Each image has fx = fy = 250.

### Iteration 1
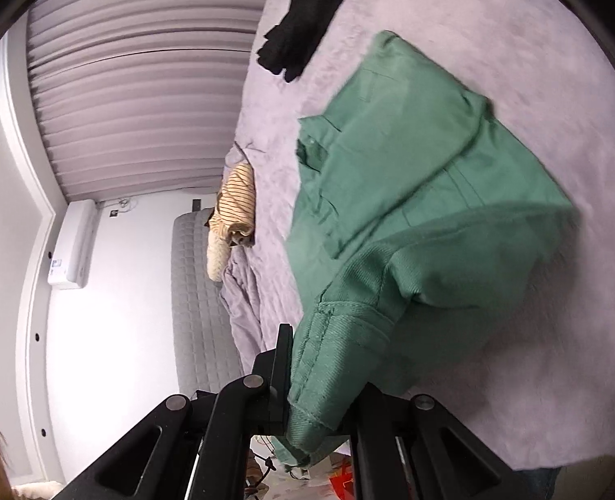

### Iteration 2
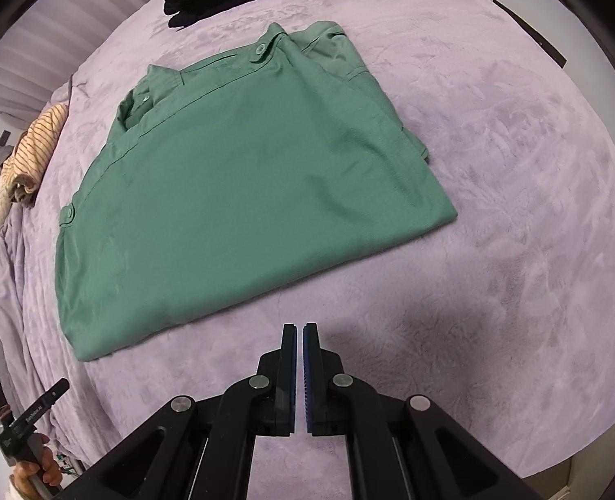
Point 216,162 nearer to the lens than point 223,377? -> nope
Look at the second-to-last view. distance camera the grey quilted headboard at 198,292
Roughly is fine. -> about 1.6 m
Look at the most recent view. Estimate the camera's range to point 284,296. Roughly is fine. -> about 0.2 m
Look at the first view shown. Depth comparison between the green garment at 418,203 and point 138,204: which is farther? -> point 138,204
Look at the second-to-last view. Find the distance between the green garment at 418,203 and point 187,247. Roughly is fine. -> about 1.9 m
